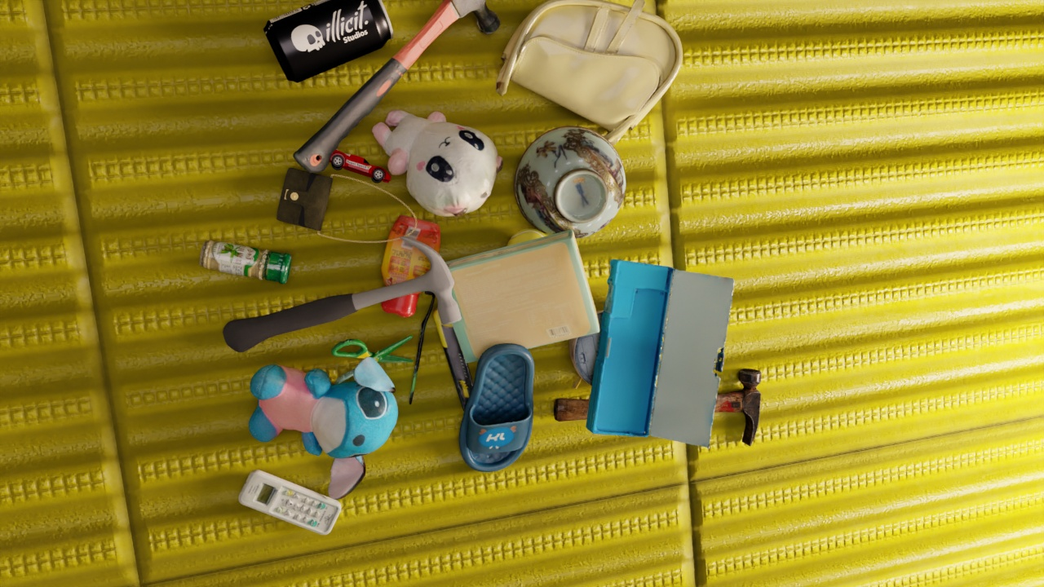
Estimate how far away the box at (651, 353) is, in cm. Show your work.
Edges: (666, 266), (641, 436)
True span across the view: about 24.0 cm
Span in the image = sqrt((666 - 641)^2 + (436 - 266)^2) = 172 px
Focal length: about 750 px
Distance = focal length * true span / span in the image = 750 * 24.0 / 172 = 104.7 cm
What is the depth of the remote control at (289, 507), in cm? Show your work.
Edges: (243, 485), (336, 521)
True span across the view: about 13.7 cm
Span in the image = sqrt((336 - 243)^2 + (521 - 485)^2) = 100 px
Distance = focal length * true span / span in the image = 750 * 13.7 / 100 = 102.8 cm
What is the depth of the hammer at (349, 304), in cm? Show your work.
Edges: (222, 329), (456, 299)
True span across the view: about 30.9 cm
Span in the image = sqrt((456 - 222)^2 + (329 - 299)^2) = 236 px
Distance = focal length * true span / span in the image = 750 * 30.9 / 236 = 98.2 cm
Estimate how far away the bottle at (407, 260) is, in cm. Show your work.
Edges: (420, 219), (394, 314)
True span across the view: about 13.4 cm
Span in the image = sqrt((420 - 394)^2 + (314 - 219)^2) = 98 px
Distance = focal length * true span / span in the image = 750 * 13.4 / 98 = 102.6 cm
